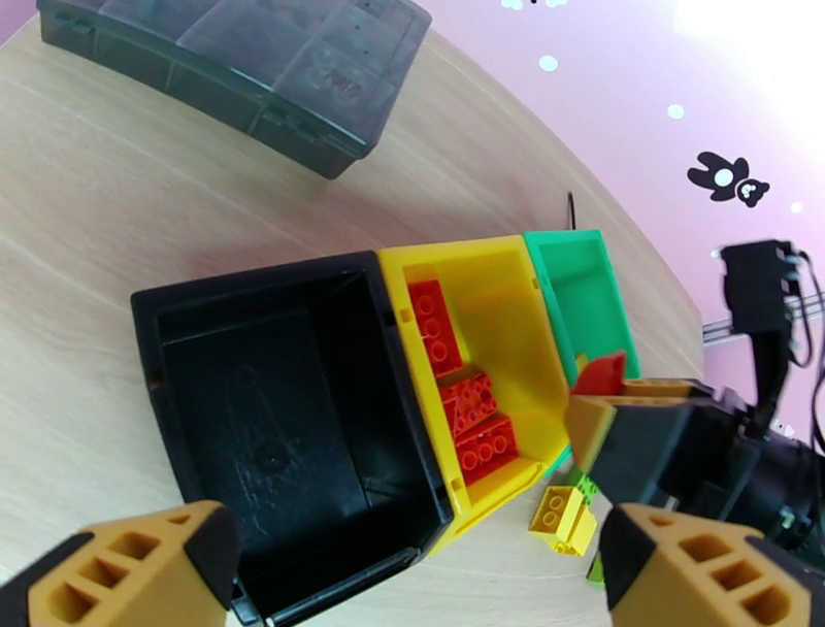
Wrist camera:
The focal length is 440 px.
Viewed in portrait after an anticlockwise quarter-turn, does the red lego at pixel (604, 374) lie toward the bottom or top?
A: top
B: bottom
A: top
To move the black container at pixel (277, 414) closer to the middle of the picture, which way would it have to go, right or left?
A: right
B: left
A: right
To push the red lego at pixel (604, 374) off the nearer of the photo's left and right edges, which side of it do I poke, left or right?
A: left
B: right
A: left
